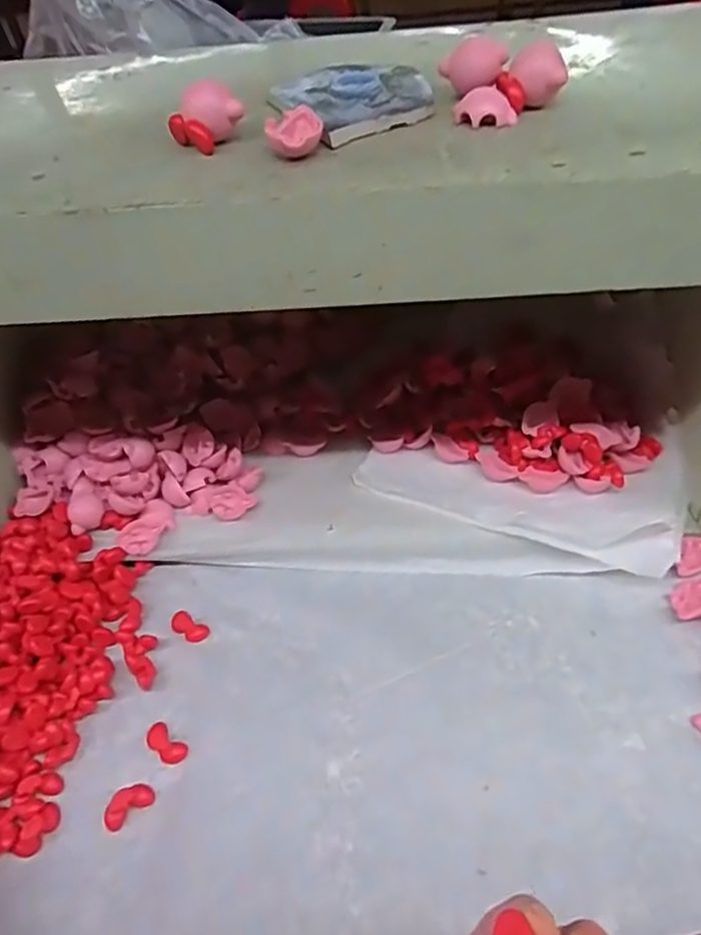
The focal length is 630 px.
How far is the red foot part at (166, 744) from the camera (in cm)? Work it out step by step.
Edges: (148, 728), (183, 761)
Physical size ~ 3.1 cm
Apparent size = sqrt((183 - 148)**2 + (761 - 728)**2) = 48 px
Depth = focal length * physical size / apparent size = 630 * 3.1 / 48 = 40.7 cm
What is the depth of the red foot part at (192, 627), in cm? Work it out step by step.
Edges: (172, 616), (205, 639)
Physical size ~ 3.0 cm
Apparent size = sqrt((205 - 172)**2 + (639 - 616)**2) = 40 px
Depth = focal length * physical size / apparent size = 630 * 3.0 / 40 = 47.2 cm
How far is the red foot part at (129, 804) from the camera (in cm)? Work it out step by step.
Edges: (103, 824), (151, 787)
Physical size ~ 3.8 cm
Apparent size = sqrt((151 - 103)**2 + (824 - 787)**2) = 61 px
Depth = focal length * physical size / apparent size = 630 * 3.8 / 61 = 39.2 cm
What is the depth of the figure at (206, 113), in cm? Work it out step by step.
Edges: (222, 84), (183, 146)
Physical size ~ 3.8 cm
Apparent size = sqrt((222 - 183)**2 + (146 - 84)**2) = 73 px
Depth = focal length * physical size / apparent size = 630 * 3.8 / 73 = 32.8 cm
